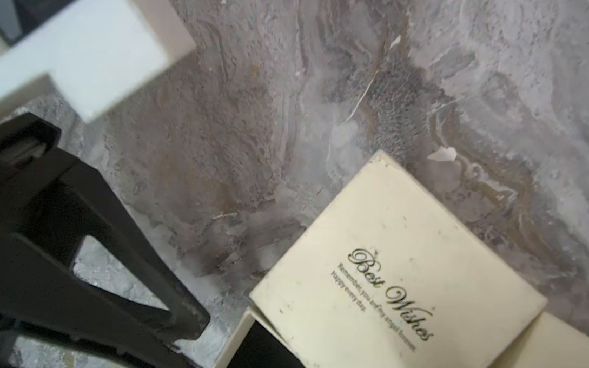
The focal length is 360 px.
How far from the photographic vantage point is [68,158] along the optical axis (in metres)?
0.148

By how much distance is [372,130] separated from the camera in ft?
0.607

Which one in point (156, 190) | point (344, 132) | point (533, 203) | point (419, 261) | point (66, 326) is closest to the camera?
point (66, 326)

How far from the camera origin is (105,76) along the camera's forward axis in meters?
0.087

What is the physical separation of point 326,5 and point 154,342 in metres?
0.179

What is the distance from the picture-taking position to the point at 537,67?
6.48 inches

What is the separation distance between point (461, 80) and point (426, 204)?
0.245 ft

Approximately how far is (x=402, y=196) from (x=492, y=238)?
54 mm

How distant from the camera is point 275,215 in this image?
7.58 inches

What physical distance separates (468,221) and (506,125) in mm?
45

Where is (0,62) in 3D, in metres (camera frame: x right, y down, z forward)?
(-0.065, -0.025, 0.086)

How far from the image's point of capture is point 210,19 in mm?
233

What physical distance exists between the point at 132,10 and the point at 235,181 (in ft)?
0.419

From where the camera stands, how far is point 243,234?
0.196m

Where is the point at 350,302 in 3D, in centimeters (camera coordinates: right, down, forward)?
(2.2, 4.3, 13.7)

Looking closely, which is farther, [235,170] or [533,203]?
[235,170]

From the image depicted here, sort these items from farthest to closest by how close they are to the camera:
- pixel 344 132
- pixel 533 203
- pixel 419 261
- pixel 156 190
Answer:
pixel 156 190 → pixel 344 132 → pixel 533 203 → pixel 419 261

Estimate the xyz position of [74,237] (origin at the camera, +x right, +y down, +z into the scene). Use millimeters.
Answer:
(-83, 19, 144)

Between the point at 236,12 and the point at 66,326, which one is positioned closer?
the point at 66,326

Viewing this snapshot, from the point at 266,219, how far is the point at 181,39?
4.48 inches

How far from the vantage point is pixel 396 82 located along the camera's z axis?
7.32 inches

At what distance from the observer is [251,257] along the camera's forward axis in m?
0.192

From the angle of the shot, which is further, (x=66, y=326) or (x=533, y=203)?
(x=533, y=203)
